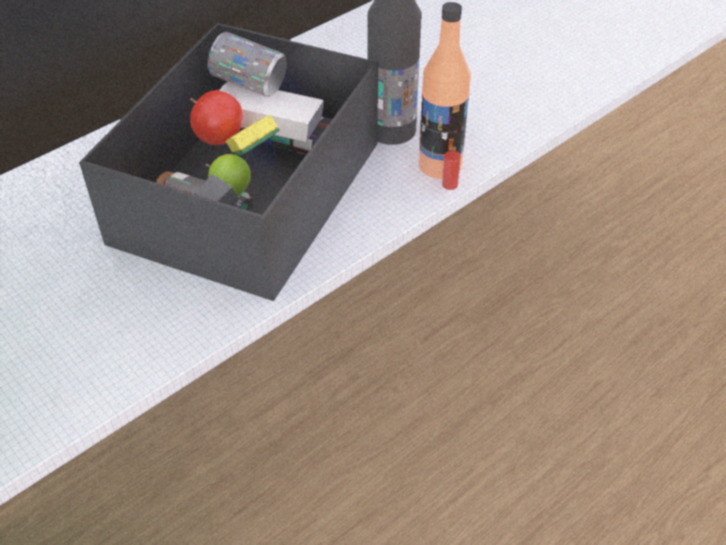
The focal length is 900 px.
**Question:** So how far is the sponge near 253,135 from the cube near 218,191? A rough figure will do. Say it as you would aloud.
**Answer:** Nine centimetres

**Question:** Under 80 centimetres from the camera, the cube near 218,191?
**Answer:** No

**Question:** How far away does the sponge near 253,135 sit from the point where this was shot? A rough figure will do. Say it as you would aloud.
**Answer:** One hundred twenty-nine centimetres

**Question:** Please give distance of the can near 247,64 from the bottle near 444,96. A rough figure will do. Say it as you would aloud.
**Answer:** Thirty-two centimetres

